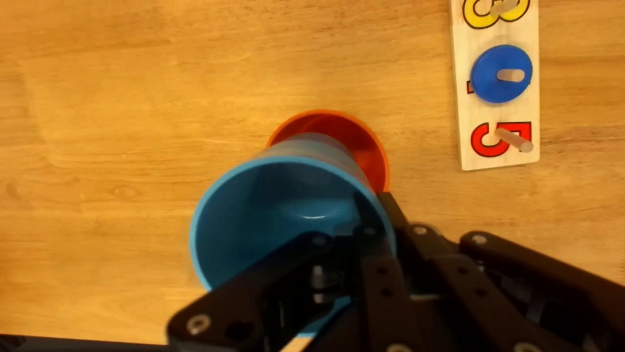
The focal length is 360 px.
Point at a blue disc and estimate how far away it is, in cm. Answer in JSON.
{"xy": [504, 56], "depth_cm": 23.8}
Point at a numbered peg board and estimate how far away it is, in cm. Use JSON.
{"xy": [493, 23], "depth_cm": 24.2}
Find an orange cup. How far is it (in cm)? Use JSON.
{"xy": [330, 122], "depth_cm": 28.7}
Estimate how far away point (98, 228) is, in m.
0.365
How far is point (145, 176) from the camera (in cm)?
33.8
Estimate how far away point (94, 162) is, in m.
0.343
